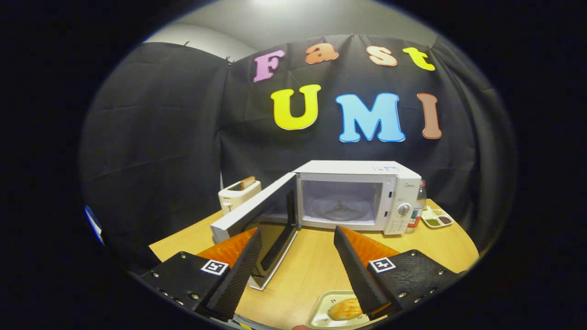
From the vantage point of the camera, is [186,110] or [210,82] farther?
[210,82]

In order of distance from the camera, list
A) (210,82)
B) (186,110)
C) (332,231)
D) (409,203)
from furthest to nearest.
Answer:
1. (210,82)
2. (186,110)
3. (332,231)
4. (409,203)

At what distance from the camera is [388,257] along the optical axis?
0.069 metres

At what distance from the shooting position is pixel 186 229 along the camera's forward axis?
0.456 meters

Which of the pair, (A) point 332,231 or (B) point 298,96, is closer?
(A) point 332,231

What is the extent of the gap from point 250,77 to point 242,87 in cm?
11.0

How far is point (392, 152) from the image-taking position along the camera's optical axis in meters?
0.632

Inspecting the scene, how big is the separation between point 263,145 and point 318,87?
0.517 metres

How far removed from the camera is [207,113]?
2.688ft

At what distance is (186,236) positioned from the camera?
411 mm

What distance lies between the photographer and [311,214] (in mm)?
505

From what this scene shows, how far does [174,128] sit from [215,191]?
57.6 cm

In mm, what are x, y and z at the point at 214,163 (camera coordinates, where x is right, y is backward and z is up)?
(-578, -936, 61)

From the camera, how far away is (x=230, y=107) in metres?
0.903

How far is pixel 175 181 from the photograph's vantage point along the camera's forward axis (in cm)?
65.1

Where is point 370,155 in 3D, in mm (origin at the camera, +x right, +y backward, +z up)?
(361, -683, 90)

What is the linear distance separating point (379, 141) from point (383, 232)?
18.99 inches

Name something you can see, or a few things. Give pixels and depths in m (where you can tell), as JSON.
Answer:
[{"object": "white microwave", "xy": [353, 194]}, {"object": "glass turntable", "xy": [340, 210]}, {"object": "pale tray", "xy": [327, 304]}, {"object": "wooden table", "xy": [312, 266], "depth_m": 0.315}, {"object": "small divided dish", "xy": [437, 218]}, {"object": "bottle", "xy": [417, 206], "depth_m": 0.343}]
